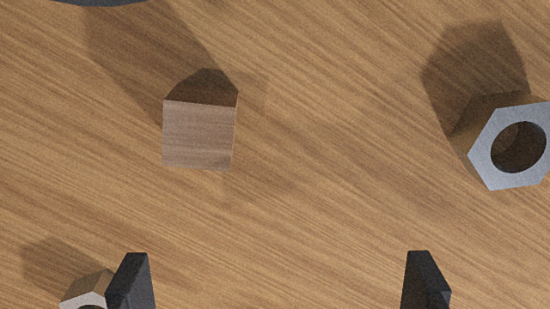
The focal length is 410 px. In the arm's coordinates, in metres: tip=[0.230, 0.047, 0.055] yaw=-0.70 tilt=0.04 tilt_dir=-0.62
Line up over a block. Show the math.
Block: at (198, 128)
Spot straight below the gripper: (271, 197)
Error right in the image: about -0.029 m
Error up in the image: about 0.046 m
Image right, in the arm's axes = (cos(yaw), sin(yaw)) = (cos(-0.70), sin(-0.70)) = (0.765, -0.644)
Image up, in the arm's axes = (-sin(yaw), cos(yaw)) = (0.644, 0.765)
Move = error right * image right + error up * image up = -0.029 * (0.765, -0.644) + 0.046 * (0.644, 0.765) = (0.007, 0.054) m
Target = tip + move = (0.230, 0.047) + (0.007, 0.054) = (0.237, 0.101) m
Distance to move = sqrt(0.007^2 + 0.054^2) = 0.054 m
Lined up to begin with (within 0.02 m)? 0.054 >= 0.02, so no
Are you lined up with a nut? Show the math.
Nut: at (87, 292)
Spot straight below the gripper: (271, 197)
Error right in the image: about -0.092 m
Error up in the image: about -0.042 m
Image right, in the arm's axes = (cos(yaw), sin(yaw)) = (cos(-0.70), sin(-0.70)) = (0.765, -0.644)
Image up, in the arm's axes = (-sin(yaw), cos(yaw)) = (0.644, 0.765)
Move = error right * image right + error up * image up = -0.092 * (0.765, -0.644) + (-0.042) * (0.644, 0.765) = (-0.097, 0.027) m
Target = tip + move = (0.230, 0.047) + (-0.097, 0.027) = (0.133, 0.074) m
Distance to move = sqrt((-0.097)^2 + 0.027^2) = 0.101 m
Lined up (within 0.02 m)? 0.101 >= 0.02, so no
